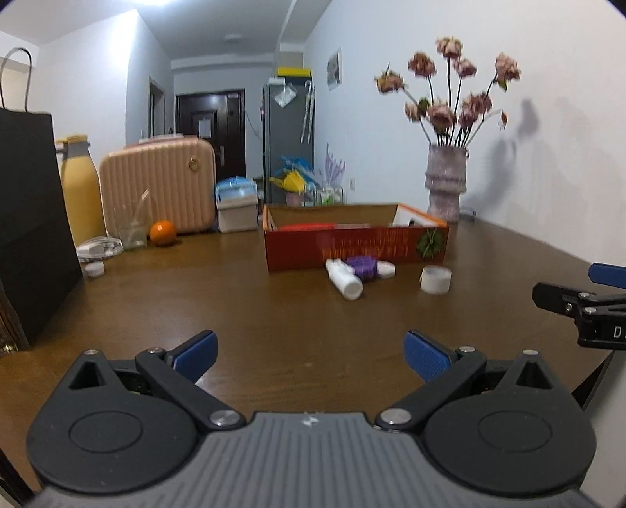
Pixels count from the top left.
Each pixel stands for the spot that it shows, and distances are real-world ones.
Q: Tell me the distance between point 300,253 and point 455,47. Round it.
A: 68 cm
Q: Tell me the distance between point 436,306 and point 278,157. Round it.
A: 309 cm
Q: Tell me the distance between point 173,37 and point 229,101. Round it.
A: 165 cm
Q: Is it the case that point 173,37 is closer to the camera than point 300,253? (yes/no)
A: no
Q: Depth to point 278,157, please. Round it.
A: 314 cm
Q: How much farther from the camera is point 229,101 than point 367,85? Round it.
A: 254 cm
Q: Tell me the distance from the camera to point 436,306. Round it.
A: 36 cm
